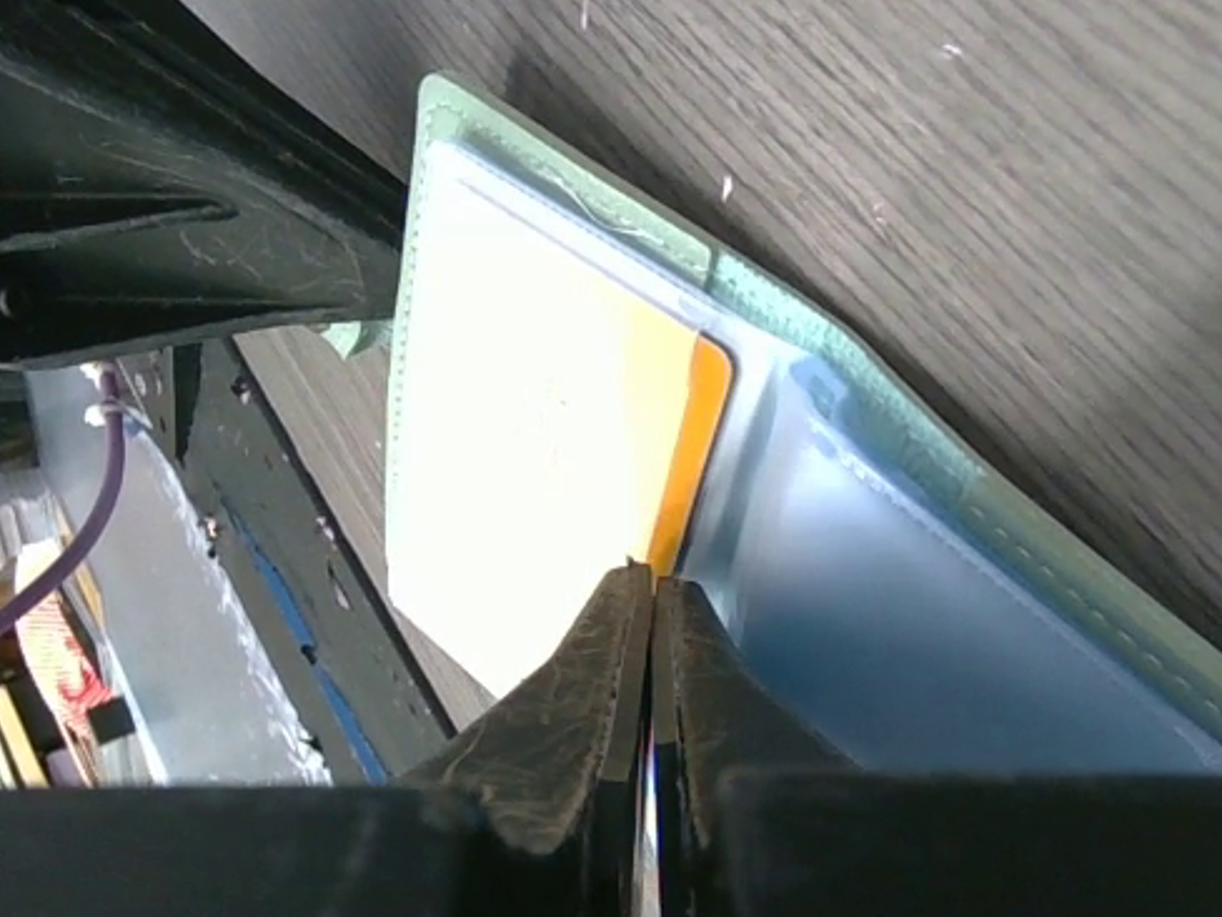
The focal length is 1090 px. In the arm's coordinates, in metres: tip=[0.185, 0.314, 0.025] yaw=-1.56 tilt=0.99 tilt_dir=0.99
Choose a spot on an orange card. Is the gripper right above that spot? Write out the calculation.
Orange card: at (694, 454)
Spot straight below the gripper: (718, 565)
Offset right in the image ~ 0.004 m
Offset up in the image ~ 0.021 m
Image right, in the arm's axes = (cos(yaw), sin(yaw)) = (cos(-1.56), sin(-1.56)) = (0.011, -1.000)
Image up, in the arm's axes = (-sin(yaw), cos(yaw)) = (1.000, 0.011)
Move = offset right * image right + offset up * image up = 0.004 * (0.011, -1.000) + 0.021 * (1.000, 0.011) = (0.021, -0.004) m
Goal = tip + move = (0.185, 0.314) + (0.021, -0.004) = (0.206, 0.310) m
Length of the move = sqrt(0.021**2 + (-0.004)**2) = 0.021 m
Lined up (within 0.02 m)? 0.021 >= 0.02, so no
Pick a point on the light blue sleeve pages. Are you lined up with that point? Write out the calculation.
Light blue sleeve pages: at (955, 592)
Spot straight below the gripper: (718, 565)
Offset right in the image ~ 0.043 m
Offset up in the image ~ 0.017 m, ignoring height (the point only appears below the landing spot because of the viewpoint)
Image right, in the arm's axes = (cos(yaw), sin(yaw)) = (cos(-1.56), sin(-1.56)) = (0.011, -1.000)
Image up, in the arm's axes = (-sin(yaw), cos(yaw)) = (1.000, 0.011)
Move = offset right * image right + offset up * image up = 0.043 * (0.011, -1.000) + 0.017 * (1.000, 0.011) = (0.017, -0.043) m
Goal = tip + move = (0.185, 0.314) + (0.017, -0.043) = (0.202, 0.271) m
Length of the move = sqrt(0.017**2 + (-0.043)**2) = 0.046 m
Lined up (within 0.02 m)? 0.046 >= 0.02, so no
